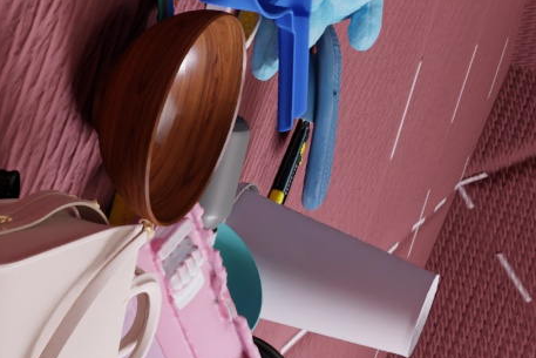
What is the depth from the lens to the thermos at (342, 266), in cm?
101.9
